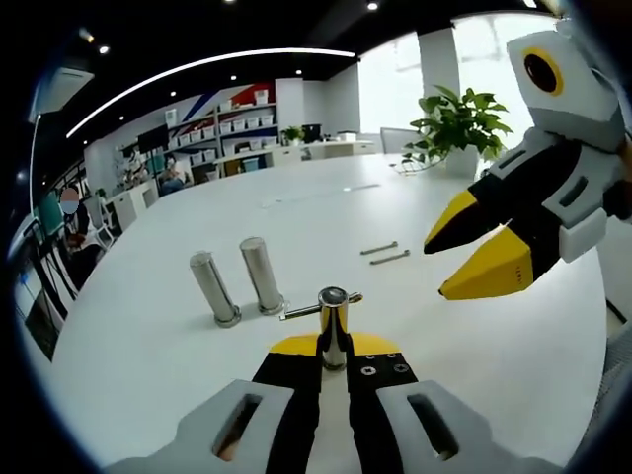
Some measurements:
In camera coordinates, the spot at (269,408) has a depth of 1.8 inches.
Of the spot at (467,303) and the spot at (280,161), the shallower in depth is the spot at (467,303).
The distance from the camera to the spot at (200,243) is 11.5 inches.
